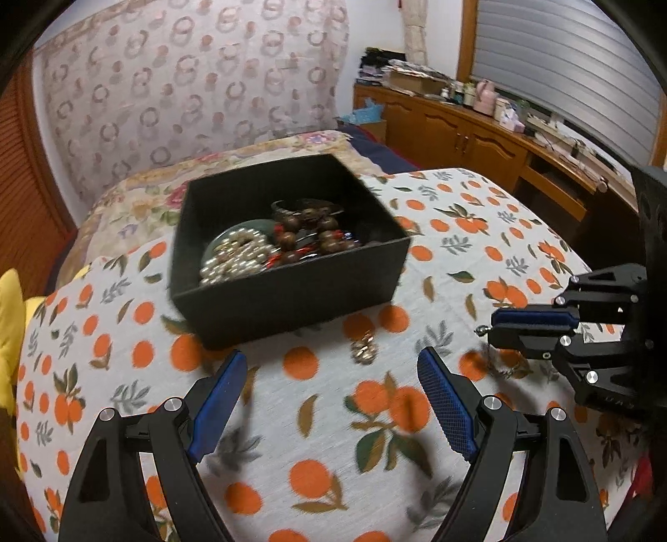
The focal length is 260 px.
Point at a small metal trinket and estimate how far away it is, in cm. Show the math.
Position in the image: (364, 350)
Edges: (352, 356), (376, 344)
Size in the image = sqrt((376 - 352)**2 + (356 - 344)**2) = 27 px
Physical size ~ 1.7 cm
Depth = focal length * physical size / size in the image = 260 * 1.7 / 27 = 16.4 cm
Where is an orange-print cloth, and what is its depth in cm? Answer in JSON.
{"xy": [332, 448], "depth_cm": 11.2}
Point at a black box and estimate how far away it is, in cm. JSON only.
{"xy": [283, 298], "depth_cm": 13.0}
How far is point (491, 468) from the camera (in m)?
0.044
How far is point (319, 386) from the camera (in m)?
0.135
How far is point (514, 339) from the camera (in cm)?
11.9
